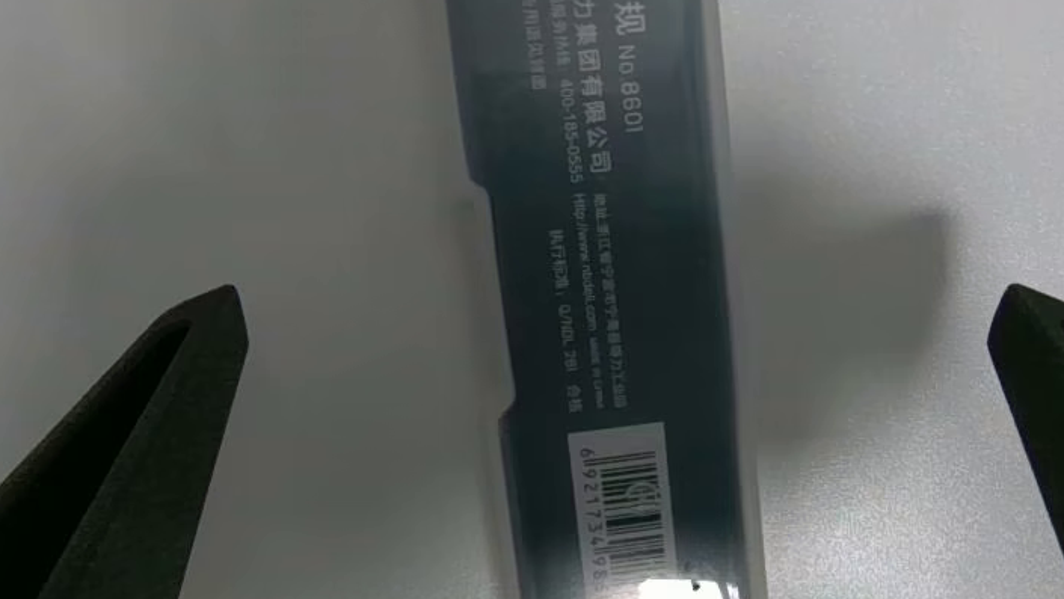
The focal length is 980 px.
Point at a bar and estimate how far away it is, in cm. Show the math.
Position in the image: (611, 263)
Opposite edges: (495, 271), (723, 248)
Size in the image = sqrt((723 - 495)^2 + (271 - 248)^2) = 229 px
Real size: about 3.0 cm
Distance = focal length * real size / size in the image = 980 * 3.0 / 229 = 12.8 cm
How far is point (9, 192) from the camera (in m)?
0.14
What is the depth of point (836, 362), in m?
0.15
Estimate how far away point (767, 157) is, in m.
0.14
